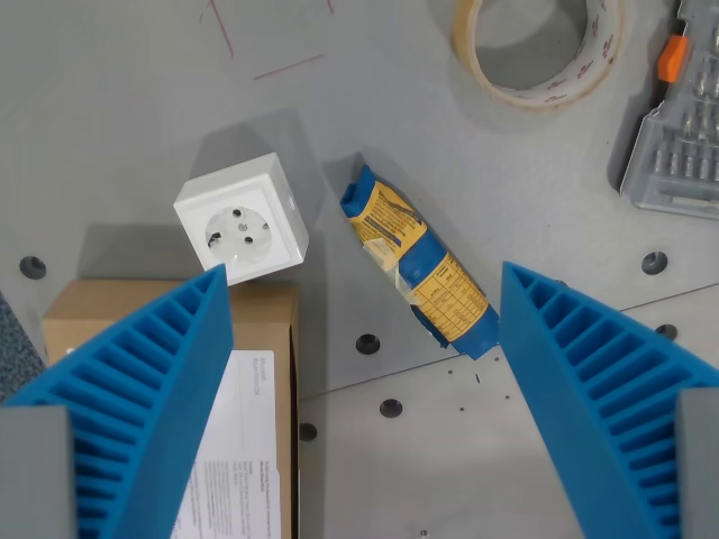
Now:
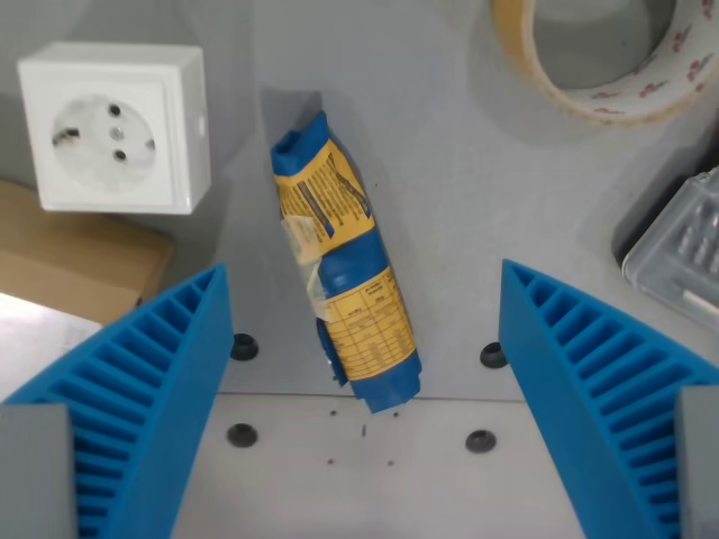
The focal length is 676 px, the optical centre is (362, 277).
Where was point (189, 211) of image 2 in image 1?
[302, 260]
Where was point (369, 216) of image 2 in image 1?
[421, 223]
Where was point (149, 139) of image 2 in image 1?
[264, 223]
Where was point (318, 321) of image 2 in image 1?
[412, 307]
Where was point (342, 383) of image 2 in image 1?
[445, 346]
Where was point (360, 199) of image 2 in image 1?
[410, 214]
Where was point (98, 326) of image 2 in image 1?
[272, 353]
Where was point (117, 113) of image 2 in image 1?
[239, 214]
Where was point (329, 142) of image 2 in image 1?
[377, 182]
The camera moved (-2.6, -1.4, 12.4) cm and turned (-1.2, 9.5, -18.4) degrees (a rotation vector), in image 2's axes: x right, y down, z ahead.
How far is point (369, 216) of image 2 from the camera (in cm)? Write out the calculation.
Match in image 1: (421, 223)
Lens distortion: small
Without the rotation = (421, 223) rotated by (1.2, -9.5, 18.4) degrees = (327, 213)
Parallax in x = 327 − 369 = -42 px
Pixels from centre = 327 − 362 = -35 px
Depth = (focal length × move right − pixels from centre × move ahead) / parallax = (676 × (-2.6) − (-35) × 12.4) / (-42) = (-1757.6 − (-434)) / (-42) = -1323.6 / (-42) = 31.5 cm
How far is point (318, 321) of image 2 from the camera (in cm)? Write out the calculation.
Match in image 1: (412, 307)
Lens distortion: small
Without the rotation = (412, 307) rotated by (1.2, -9.5, 18.4) degrees = (292, 289)
Parallax in y = 289 − 321 = -32 px
Pixels from centre = 289 − 277 = 12 px
Depth = (focal length × move down − pixels from centre × move ahead) / parallax = (676 × (-1.4) − 12 × 12.4) / (-32) = (-946.4 − 148.8) / (-32) = -1095.2 / (-32) = 34.2 cm
